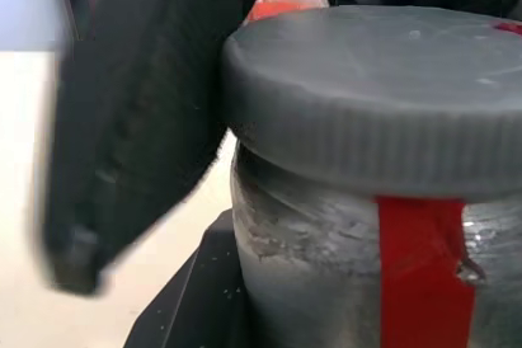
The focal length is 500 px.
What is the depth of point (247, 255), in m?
0.064
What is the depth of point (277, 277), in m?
0.061
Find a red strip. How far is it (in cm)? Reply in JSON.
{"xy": [428, 306], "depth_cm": 5.6}
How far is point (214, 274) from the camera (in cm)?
6.9
